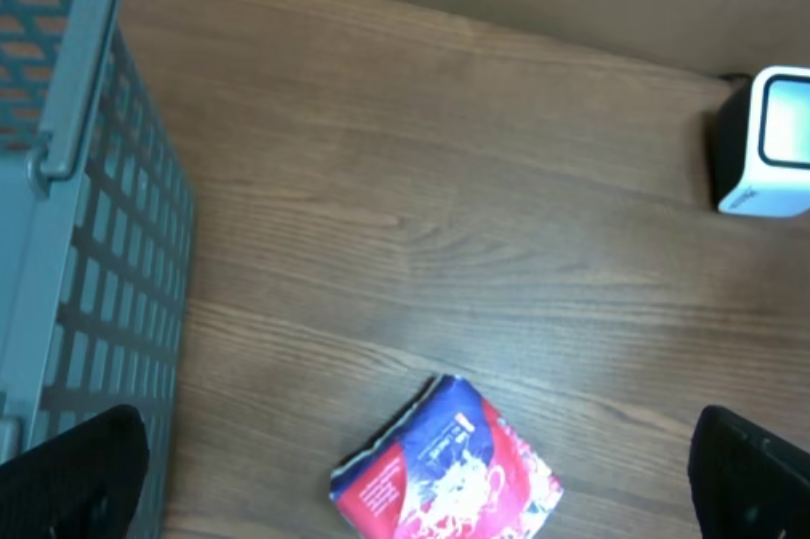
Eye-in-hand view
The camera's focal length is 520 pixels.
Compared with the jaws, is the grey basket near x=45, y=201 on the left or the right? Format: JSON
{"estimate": "left"}
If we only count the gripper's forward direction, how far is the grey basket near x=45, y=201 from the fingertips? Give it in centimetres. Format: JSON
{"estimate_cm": 12.5}
